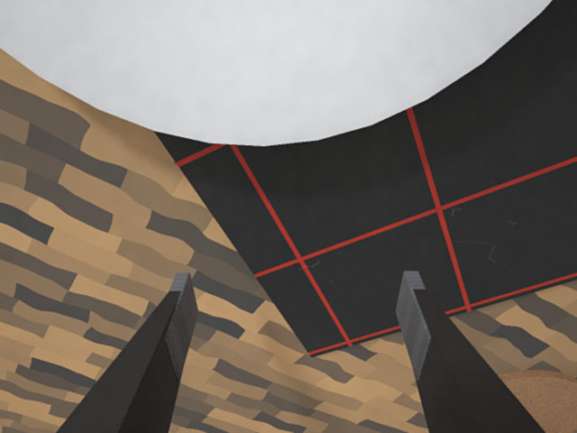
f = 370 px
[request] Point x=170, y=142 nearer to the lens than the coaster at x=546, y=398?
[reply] Yes.
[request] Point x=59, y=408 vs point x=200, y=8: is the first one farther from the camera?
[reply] Yes.
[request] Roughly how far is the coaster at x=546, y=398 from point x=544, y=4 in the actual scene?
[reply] Around 8.3 inches.
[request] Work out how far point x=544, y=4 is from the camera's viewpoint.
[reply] Around 3.6 inches.
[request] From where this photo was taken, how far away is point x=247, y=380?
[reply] Around 8.1 inches.
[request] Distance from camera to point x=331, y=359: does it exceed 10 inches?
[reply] No.
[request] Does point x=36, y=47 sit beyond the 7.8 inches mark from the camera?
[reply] No.
